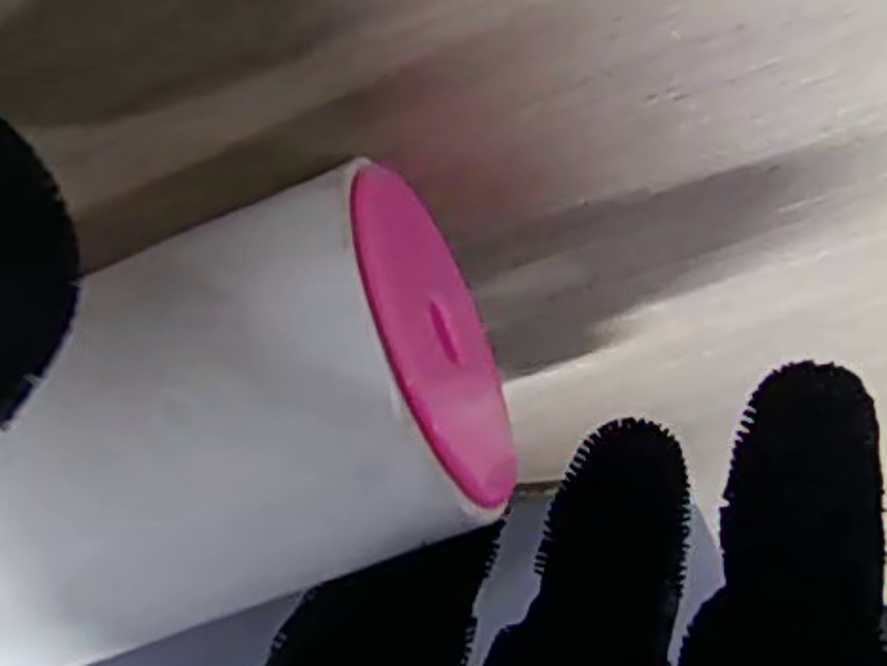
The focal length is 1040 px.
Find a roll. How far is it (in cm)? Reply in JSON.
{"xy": [253, 439], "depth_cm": 10.2}
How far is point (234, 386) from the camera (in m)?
0.102
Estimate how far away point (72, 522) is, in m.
0.106
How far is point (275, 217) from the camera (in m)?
0.108
